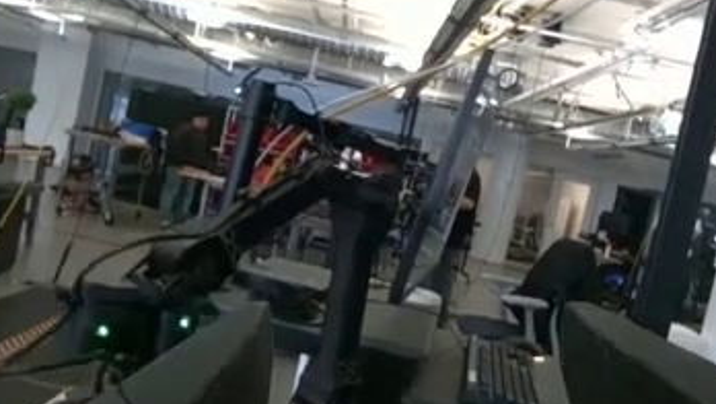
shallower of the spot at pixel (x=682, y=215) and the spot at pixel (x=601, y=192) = The spot at pixel (x=682, y=215).
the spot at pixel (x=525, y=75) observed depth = 17.9 feet.
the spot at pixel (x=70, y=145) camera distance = 19.1 feet.
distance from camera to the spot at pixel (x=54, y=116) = 19.1 feet.
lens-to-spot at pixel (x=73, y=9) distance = 19.1 feet.
